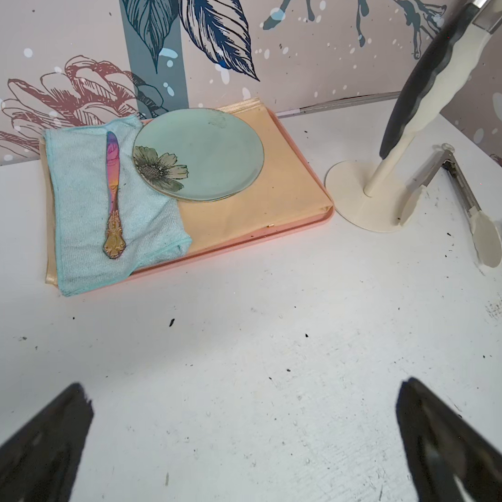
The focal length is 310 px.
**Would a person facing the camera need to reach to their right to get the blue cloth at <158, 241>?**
Yes

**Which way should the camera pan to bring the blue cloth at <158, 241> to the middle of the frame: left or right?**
Left

